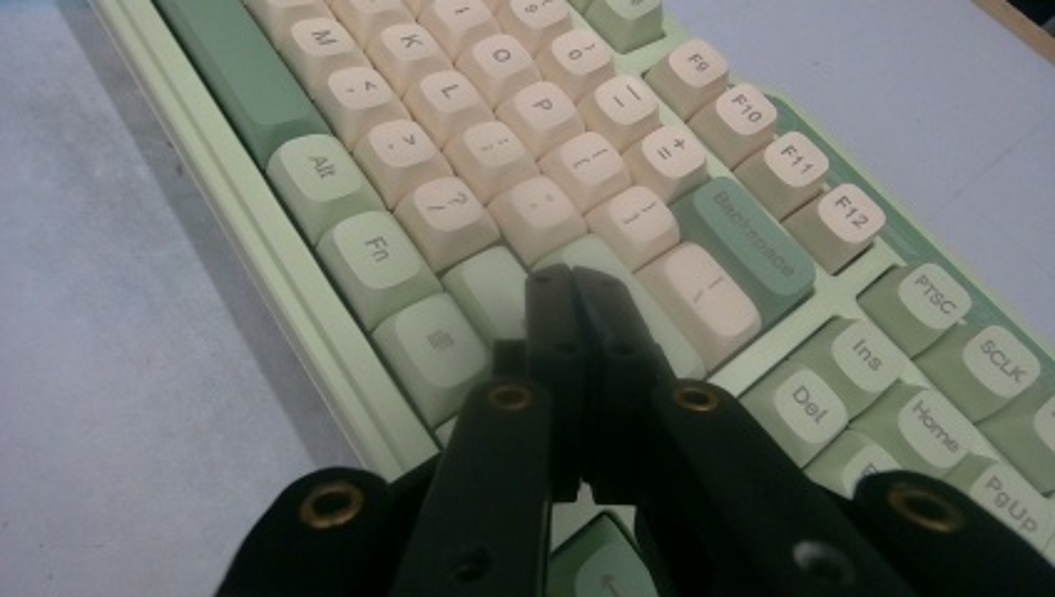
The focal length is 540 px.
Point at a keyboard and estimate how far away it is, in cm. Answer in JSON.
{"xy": [436, 145], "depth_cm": 13.0}
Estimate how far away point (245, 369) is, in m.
0.120
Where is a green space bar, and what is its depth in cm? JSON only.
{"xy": [269, 108], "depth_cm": 12.0}
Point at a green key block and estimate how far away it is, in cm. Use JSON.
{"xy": [727, 222], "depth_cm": 12.7}
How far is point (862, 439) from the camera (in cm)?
11.2
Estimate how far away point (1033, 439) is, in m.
0.117
